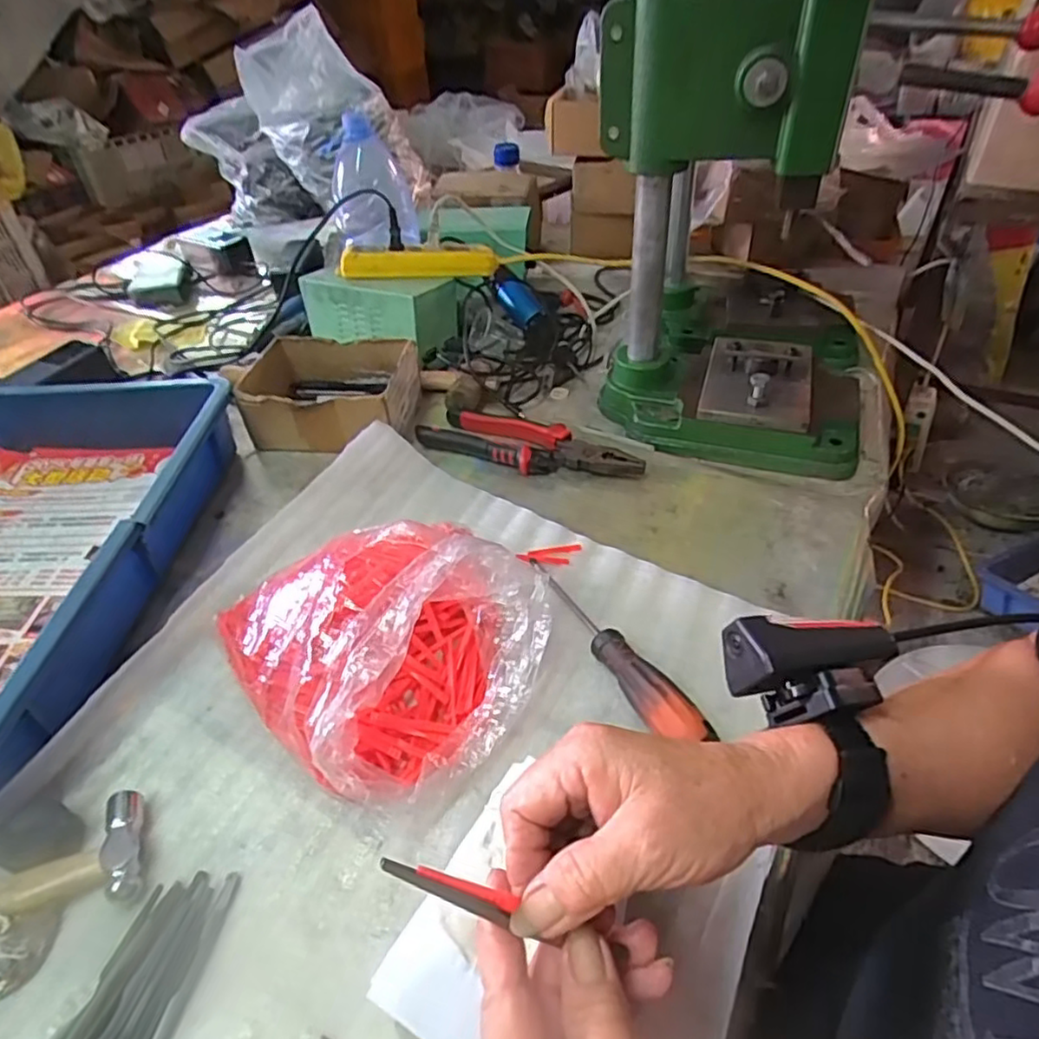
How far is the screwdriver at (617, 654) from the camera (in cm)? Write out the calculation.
Opposite edges: (519, 556), (705, 741)
Actual span across the view ~ 18.4 cm
Span in pixels = sqrt((705 - 519)**2 + (741 - 556)**2) = 262 px
Focal length ~ 660 px
Distance from the camera = focal length * actual span / span in pixels = 660 * 18.4 / 262 = 46.4 cm
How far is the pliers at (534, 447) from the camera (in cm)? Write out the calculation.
Opposite edges: (415, 428), (645, 472)
Actual span across the view ~ 23.0 cm
Span in pixels = sqrt((645 - 415)**2 + (472 - 428)**2) = 234 px
Distance from the camera = focal length * actual span / span in pixels = 660 * 23.0 / 234 = 64.9 cm
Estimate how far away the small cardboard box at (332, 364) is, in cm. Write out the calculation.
Opposite edges: (232, 392), (420, 399)
Actual span across the view ~ 20.0 cm
Span in pixels = sqrt((420 - 232)**2 + (399 - 392)**2) = 188 px
Distance from the camera = focal length * actual span / span in pixels = 660 * 20.0 / 188 = 70.2 cm
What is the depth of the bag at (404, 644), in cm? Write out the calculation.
Opposite edges: (270, 730), (535, 573)
Actual span across the view ~ 20.4 cm
Span in pixels = sqrt((535 - 270)**2 + (730 - 573)**2) = 308 px
Distance from the camera = focal length * actual span / span in pixels = 660 * 20.4 / 308 = 43.7 cm
